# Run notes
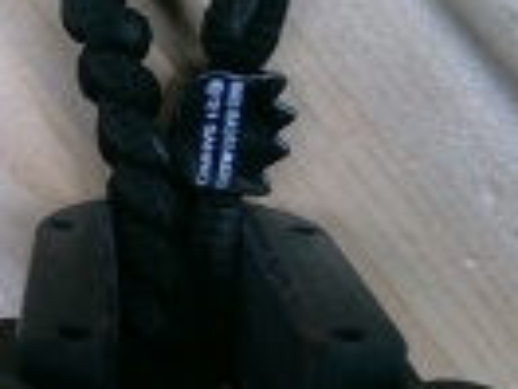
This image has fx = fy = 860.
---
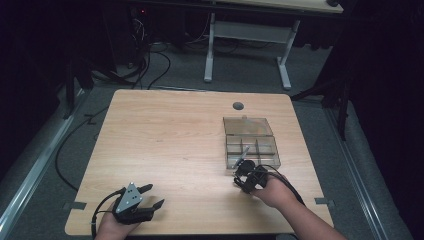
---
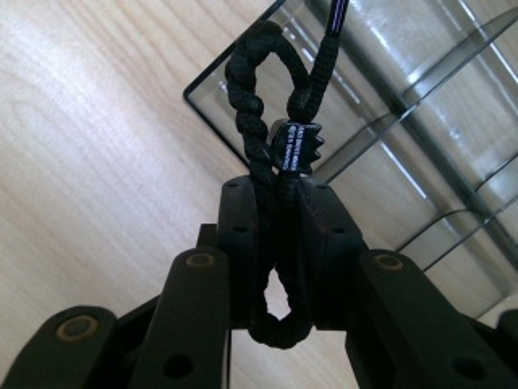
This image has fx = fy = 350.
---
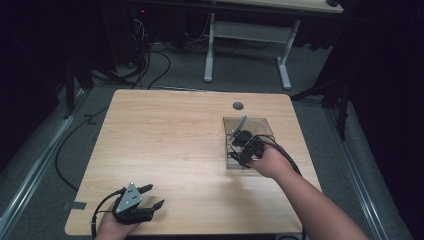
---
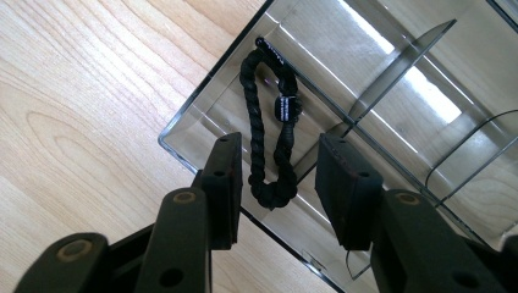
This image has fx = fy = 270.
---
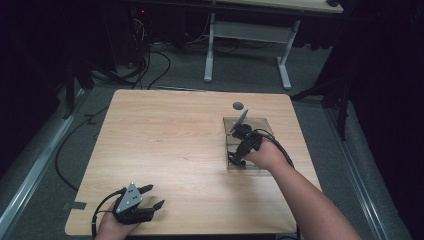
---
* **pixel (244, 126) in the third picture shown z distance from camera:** 8 cm.
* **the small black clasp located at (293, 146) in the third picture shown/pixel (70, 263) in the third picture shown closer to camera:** The small black clasp located at (293, 146) in the third picture shown.
